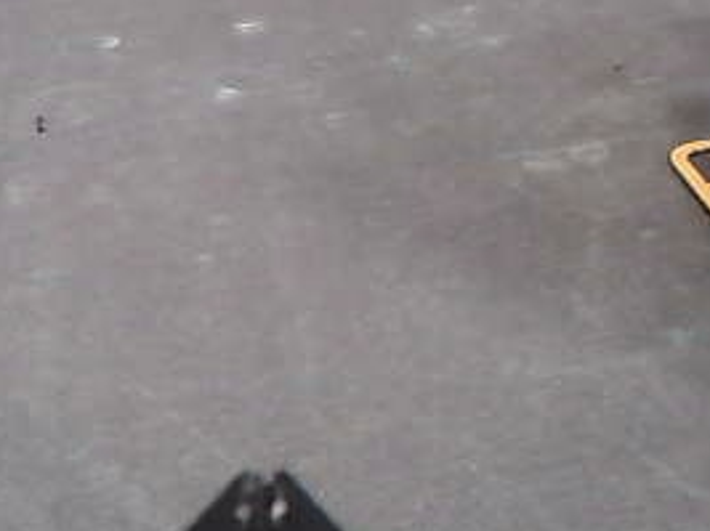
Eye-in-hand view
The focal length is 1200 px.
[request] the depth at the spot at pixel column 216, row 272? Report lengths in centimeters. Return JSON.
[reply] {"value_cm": 37.8}
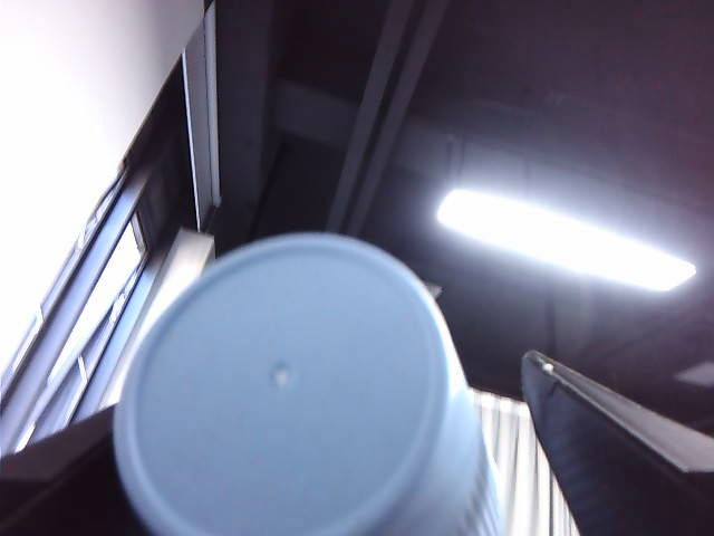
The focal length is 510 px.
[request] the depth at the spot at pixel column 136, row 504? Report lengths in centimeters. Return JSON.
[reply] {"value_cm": 7.3}
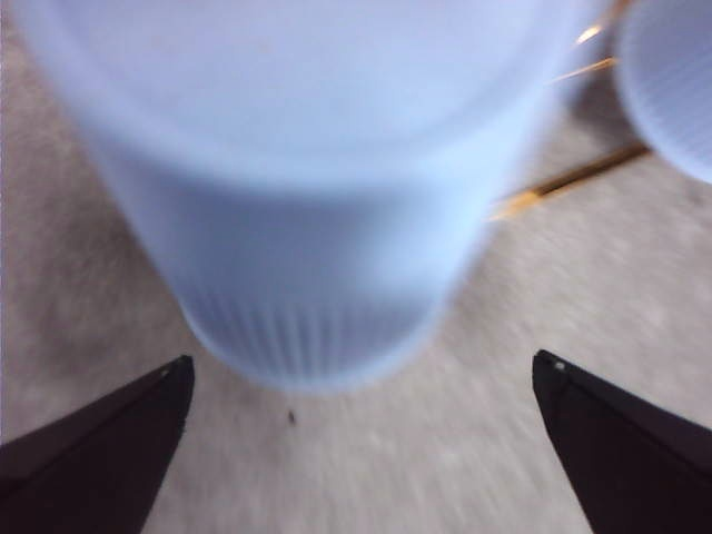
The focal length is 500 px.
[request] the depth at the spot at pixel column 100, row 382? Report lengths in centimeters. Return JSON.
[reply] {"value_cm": 18.5}
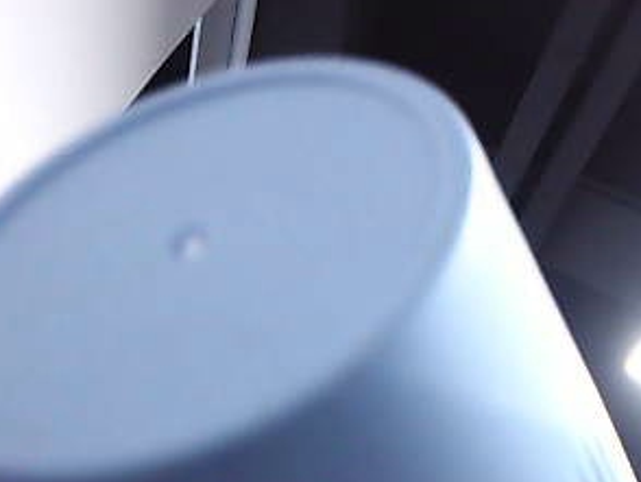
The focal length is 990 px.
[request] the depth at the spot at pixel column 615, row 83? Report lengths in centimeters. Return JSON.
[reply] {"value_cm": 251.2}
